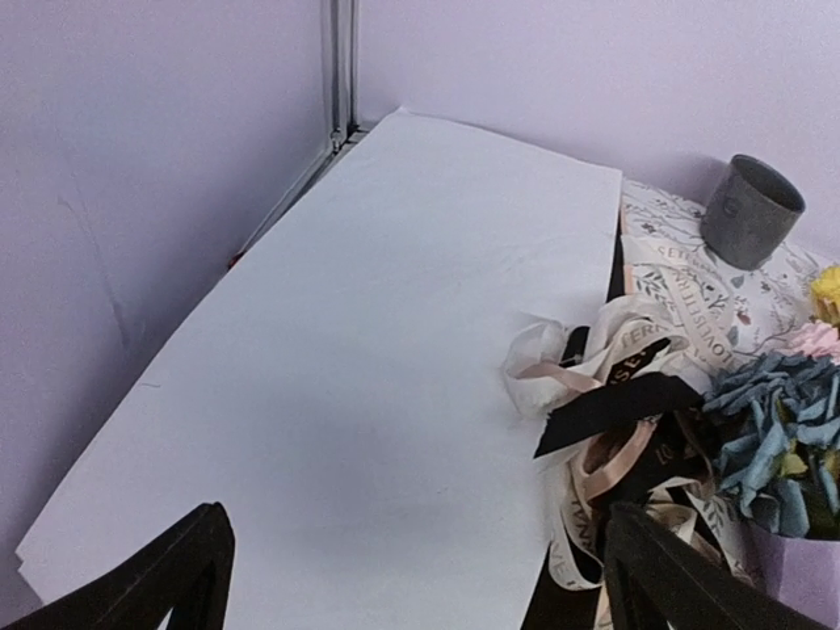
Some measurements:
For the fingers to line up with the mug at column 754, row 209, the hand should shift 302 millimetres right.
Relative to the end effector, the white sheet at column 328, row 399 falls on the left.
Looking down the gripper's axis, the fingertips are behind the white sheet at column 328, row 399 by 145 millimetres.
